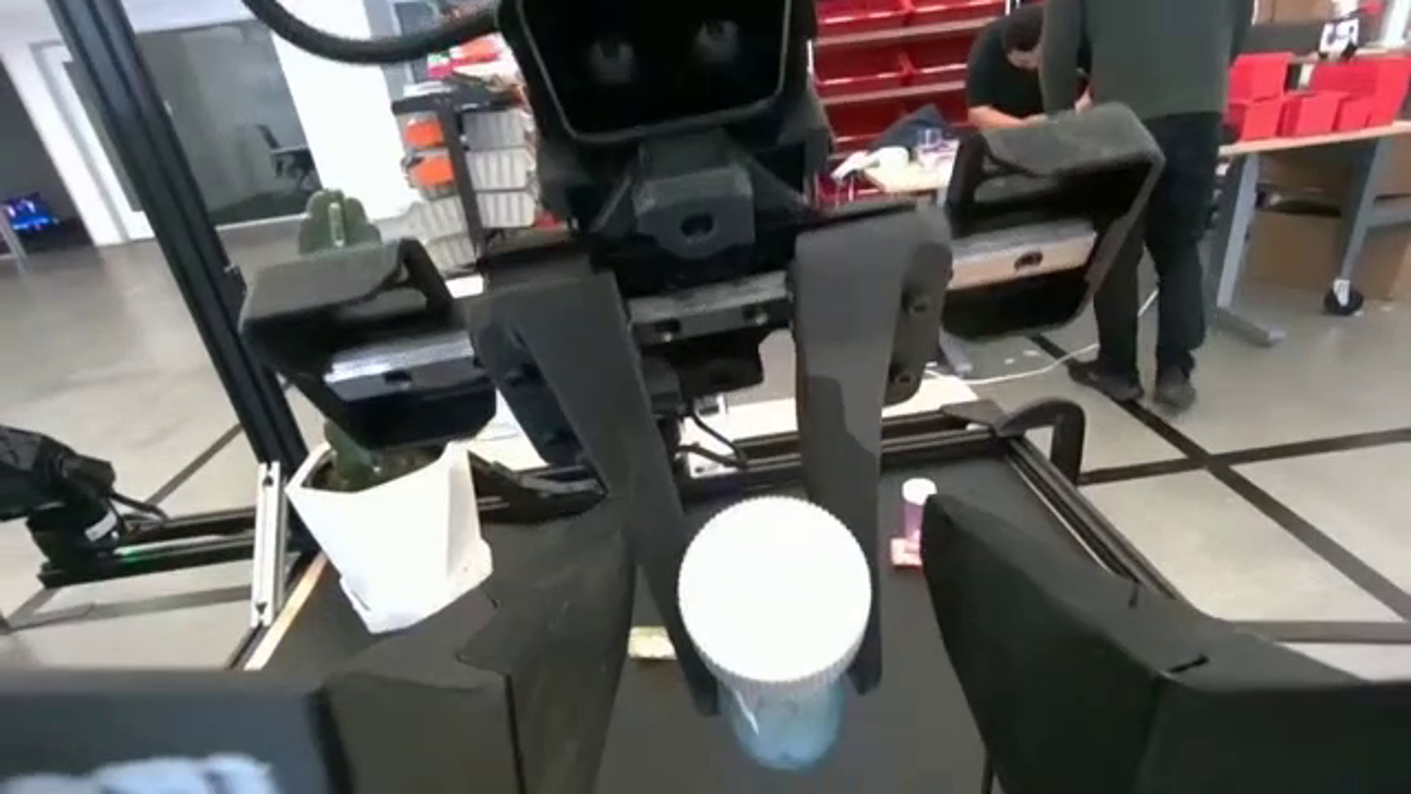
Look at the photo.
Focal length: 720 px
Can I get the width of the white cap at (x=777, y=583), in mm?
27
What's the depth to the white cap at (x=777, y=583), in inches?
4.1
